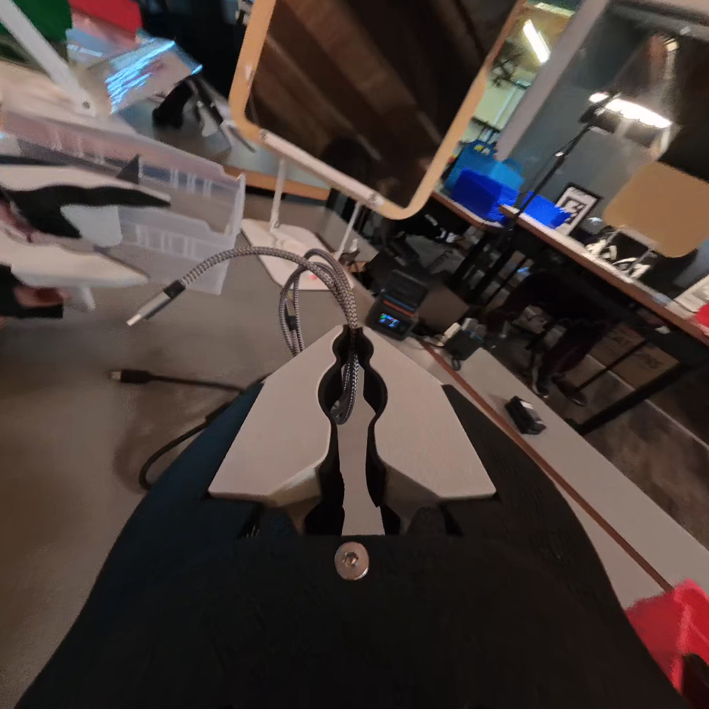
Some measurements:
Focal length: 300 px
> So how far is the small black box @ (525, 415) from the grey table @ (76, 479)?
2 feet.
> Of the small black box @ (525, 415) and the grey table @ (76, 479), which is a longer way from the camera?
The small black box.
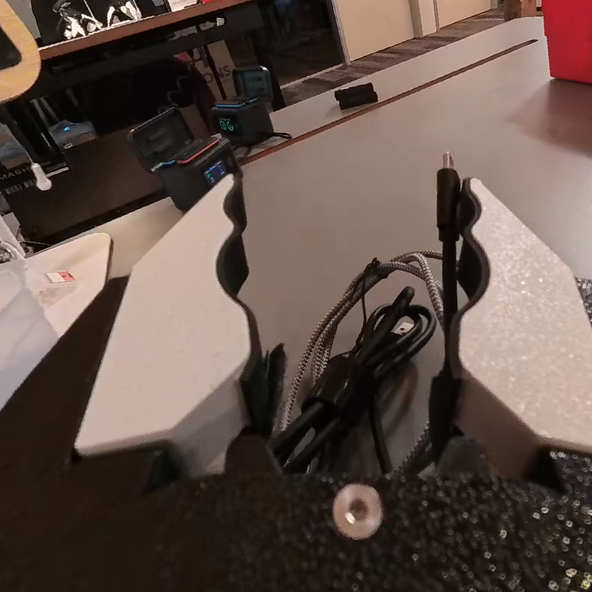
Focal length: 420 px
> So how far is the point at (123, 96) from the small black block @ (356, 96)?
5 feet.
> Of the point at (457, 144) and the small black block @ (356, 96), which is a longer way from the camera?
The small black block @ (356, 96).
